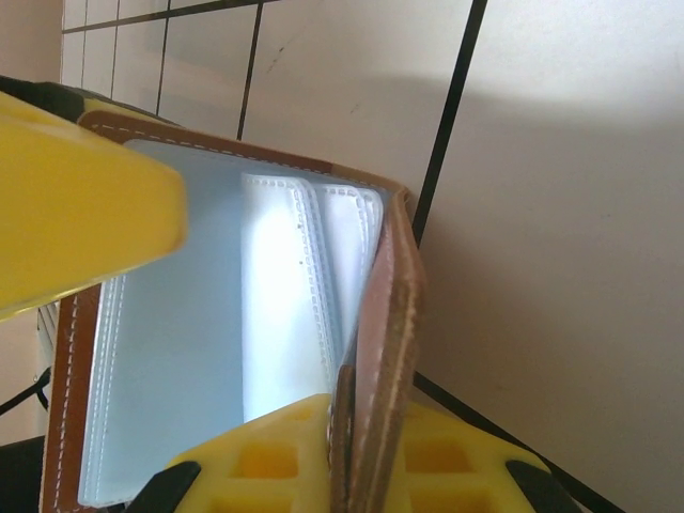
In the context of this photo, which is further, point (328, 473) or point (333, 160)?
point (333, 160)

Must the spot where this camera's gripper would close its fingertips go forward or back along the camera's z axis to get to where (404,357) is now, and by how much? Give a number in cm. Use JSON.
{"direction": "back", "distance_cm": 2.8}

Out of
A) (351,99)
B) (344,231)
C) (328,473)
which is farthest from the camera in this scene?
(351,99)

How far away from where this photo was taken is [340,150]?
0.132m

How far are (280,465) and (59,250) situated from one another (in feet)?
0.164

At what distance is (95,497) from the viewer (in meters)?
0.109

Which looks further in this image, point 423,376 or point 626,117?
point 423,376

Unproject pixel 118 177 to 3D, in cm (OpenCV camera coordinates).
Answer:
(-3.8, -1.4, 7.1)

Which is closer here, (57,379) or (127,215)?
(127,215)

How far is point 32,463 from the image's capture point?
12.98 inches

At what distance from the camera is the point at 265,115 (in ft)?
0.530

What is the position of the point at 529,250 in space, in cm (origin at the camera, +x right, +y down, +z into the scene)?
(4.0, -0.2, 8.9)

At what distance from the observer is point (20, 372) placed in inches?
23.70

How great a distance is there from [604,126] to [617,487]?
0.222 ft

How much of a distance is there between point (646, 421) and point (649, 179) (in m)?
0.043

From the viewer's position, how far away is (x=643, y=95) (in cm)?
7.4

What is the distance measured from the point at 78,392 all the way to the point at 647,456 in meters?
0.120

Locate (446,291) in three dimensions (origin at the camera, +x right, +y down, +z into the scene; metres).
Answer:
(0.026, 0.007, 0.105)

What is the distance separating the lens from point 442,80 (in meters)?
0.104

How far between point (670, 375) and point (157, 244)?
0.093m

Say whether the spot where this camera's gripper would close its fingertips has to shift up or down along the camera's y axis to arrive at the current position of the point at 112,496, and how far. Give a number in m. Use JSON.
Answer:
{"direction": "down", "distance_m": 0.028}

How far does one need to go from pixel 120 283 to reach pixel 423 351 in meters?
0.075

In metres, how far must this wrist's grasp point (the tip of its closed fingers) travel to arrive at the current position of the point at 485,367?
0.033

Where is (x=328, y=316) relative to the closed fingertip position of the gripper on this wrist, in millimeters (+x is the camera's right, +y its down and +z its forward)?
(-5, -21, 6)

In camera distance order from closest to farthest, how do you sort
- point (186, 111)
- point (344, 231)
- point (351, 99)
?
1. point (344, 231)
2. point (351, 99)
3. point (186, 111)

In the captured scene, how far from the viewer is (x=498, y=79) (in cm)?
9.3

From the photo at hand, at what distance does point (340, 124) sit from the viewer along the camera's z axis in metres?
0.131
